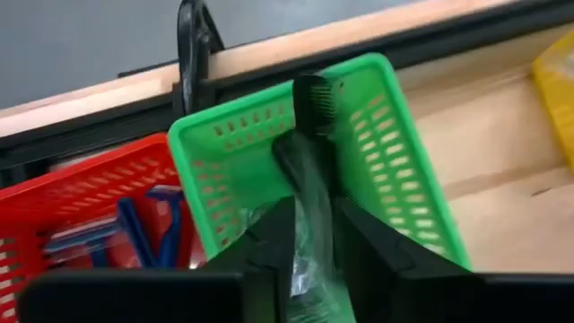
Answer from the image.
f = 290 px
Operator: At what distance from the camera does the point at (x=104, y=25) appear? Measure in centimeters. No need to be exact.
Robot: 104 centimeters
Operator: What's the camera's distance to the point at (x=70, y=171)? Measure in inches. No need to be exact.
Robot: 5 inches
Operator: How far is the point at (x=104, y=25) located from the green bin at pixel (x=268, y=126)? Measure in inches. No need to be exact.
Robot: 47 inches
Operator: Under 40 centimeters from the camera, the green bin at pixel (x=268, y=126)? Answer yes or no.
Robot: yes
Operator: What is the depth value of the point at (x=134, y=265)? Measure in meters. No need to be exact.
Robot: 0.18 meters
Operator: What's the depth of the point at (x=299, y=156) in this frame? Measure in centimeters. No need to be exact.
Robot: 18 centimeters
